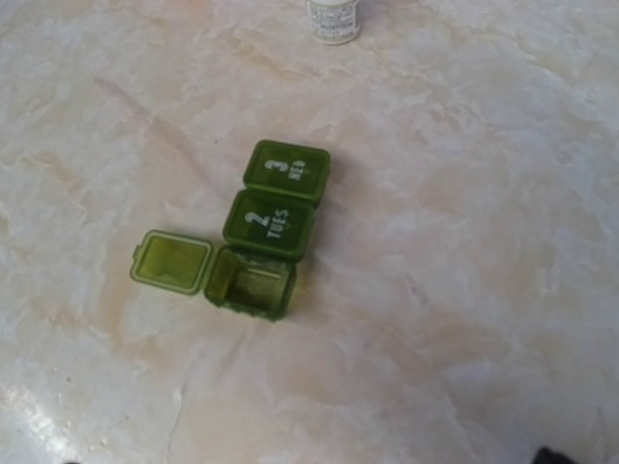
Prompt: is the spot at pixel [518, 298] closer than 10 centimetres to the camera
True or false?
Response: false

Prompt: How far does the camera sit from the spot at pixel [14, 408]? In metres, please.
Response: Somewhere near 0.231 metres.

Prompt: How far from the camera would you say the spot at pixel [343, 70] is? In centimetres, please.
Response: 29.9 centimetres, roughly.

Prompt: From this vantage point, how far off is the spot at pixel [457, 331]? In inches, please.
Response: Roughly 9.0 inches.

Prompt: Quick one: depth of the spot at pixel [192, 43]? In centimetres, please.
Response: Estimated at 32.2 centimetres.

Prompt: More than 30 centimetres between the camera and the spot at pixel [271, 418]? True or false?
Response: false

